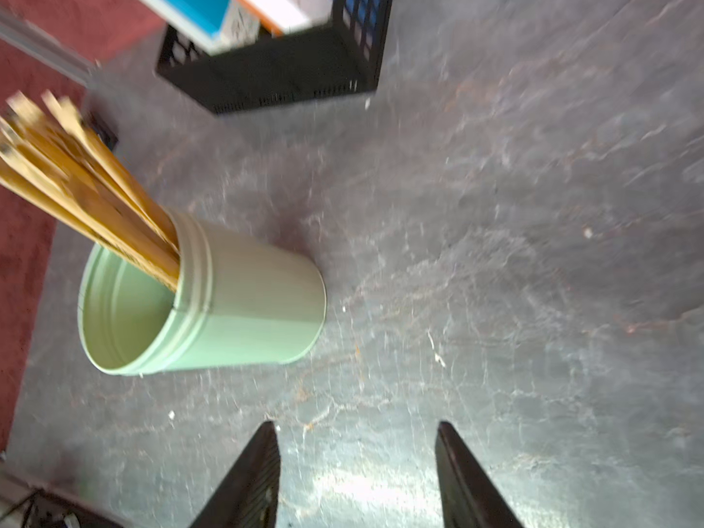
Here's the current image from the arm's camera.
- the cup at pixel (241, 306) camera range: 23 centimetres
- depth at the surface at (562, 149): 25 centimetres
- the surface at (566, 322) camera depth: 23 centimetres
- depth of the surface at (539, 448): 22 centimetres
